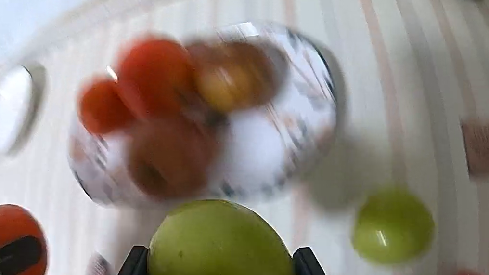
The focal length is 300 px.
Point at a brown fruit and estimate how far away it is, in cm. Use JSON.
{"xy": [170, 156], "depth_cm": 20.7}
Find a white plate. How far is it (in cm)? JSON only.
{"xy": [277, 141], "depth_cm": 23.9}
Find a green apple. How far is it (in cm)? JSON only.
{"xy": [221, 273], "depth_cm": 9.1}
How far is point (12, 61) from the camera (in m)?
0.441
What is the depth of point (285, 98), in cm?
24.4
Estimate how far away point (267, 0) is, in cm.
28.2
